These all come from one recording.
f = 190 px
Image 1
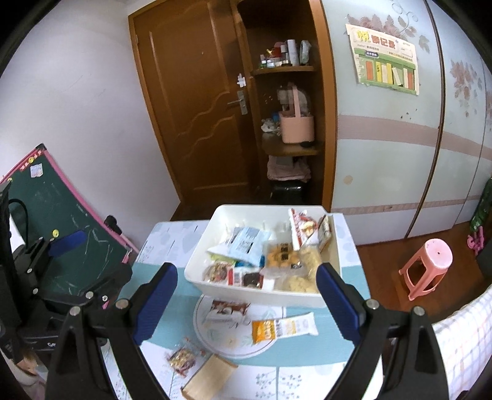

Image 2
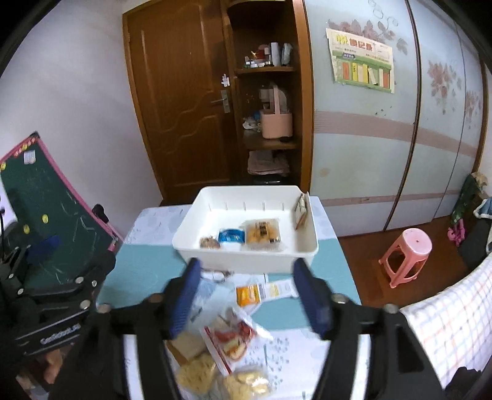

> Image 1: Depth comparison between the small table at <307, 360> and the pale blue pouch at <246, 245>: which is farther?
The pale blue pouch is further away.
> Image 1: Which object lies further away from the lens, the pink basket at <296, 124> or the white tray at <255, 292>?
Farther: the pink basket
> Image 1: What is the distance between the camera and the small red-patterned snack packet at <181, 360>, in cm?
Roughly 25.9 centimetres from the viewpoint.
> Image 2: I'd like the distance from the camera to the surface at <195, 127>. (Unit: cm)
I'd estimate 141.4 centimetres.
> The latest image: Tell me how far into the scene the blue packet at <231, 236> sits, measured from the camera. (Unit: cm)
I'd estimate 48.9 centimetres.
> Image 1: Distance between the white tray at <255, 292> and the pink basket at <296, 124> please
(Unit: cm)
~83.9 centimetres
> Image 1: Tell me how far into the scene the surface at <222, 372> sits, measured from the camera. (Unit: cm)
It's about 25.0 centimetres away.
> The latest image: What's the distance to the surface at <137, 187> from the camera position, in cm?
Maybe 138.9 centimetres.
